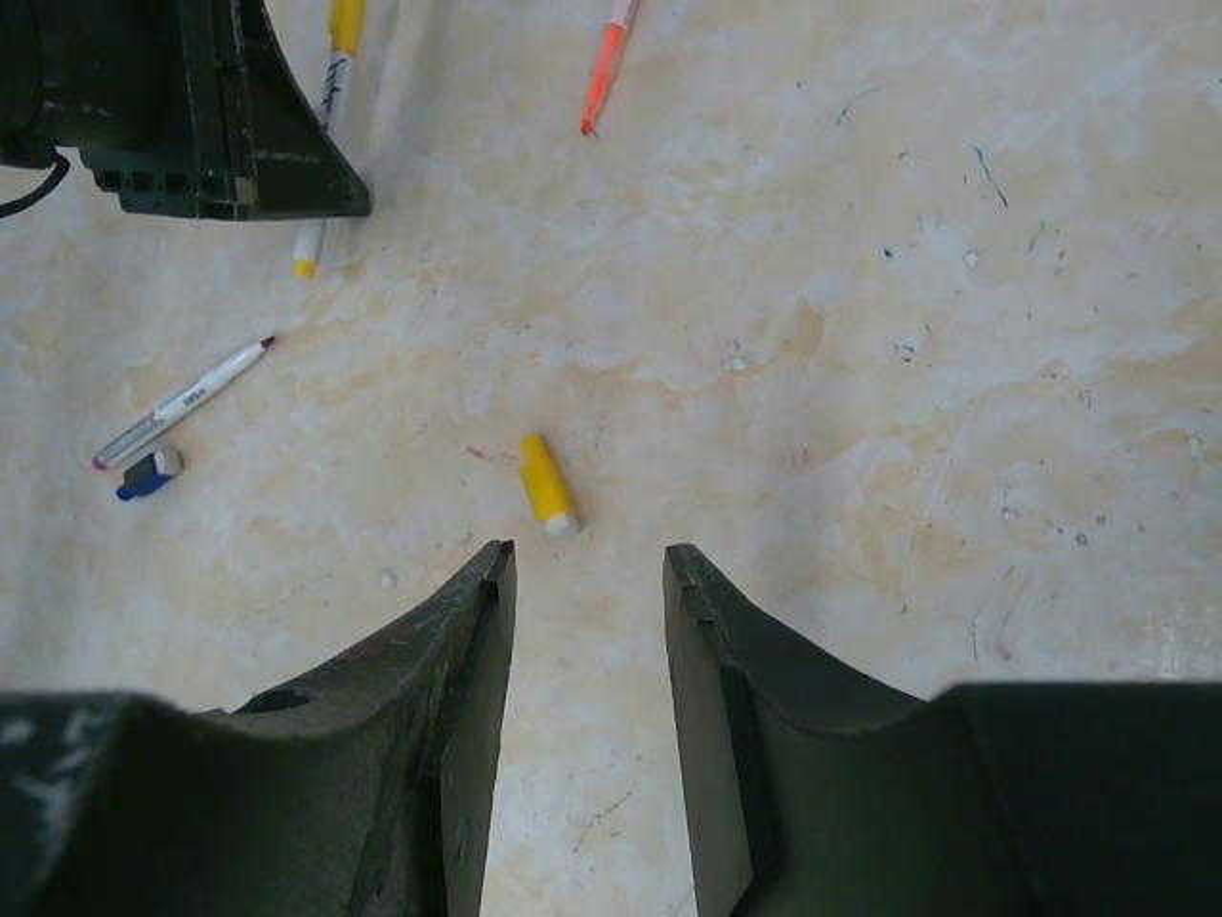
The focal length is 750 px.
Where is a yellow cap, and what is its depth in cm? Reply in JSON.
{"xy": [548, 484], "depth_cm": 28.0}
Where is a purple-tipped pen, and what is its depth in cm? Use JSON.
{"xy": [182, 405], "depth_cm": 37.8}
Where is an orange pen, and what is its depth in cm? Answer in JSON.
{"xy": [606, 65], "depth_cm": 30.5}
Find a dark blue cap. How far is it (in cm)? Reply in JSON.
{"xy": [144, 480], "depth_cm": 37.7}
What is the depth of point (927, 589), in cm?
23.3
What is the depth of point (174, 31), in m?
0.24
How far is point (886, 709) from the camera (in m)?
0.07
